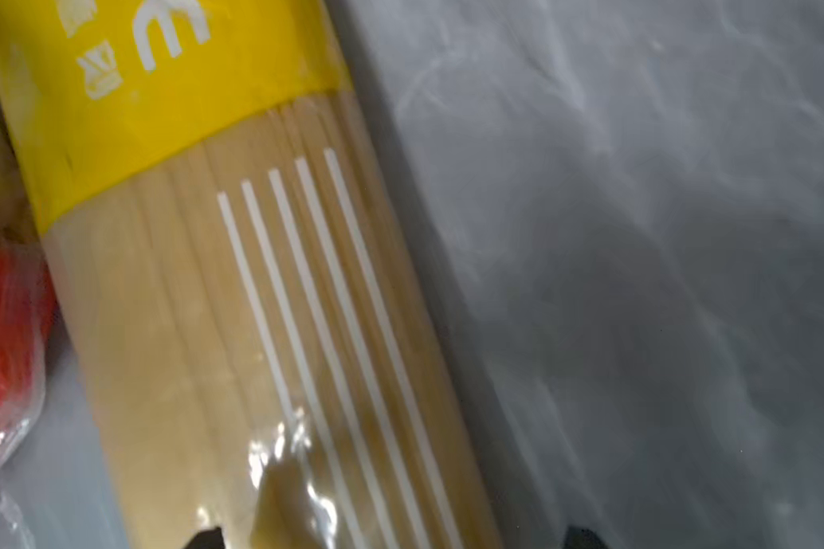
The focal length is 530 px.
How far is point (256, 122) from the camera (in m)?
0.101
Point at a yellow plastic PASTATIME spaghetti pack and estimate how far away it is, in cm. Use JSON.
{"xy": [271, 395], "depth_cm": 10.1}
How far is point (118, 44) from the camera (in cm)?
10.5
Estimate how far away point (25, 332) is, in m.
0.132
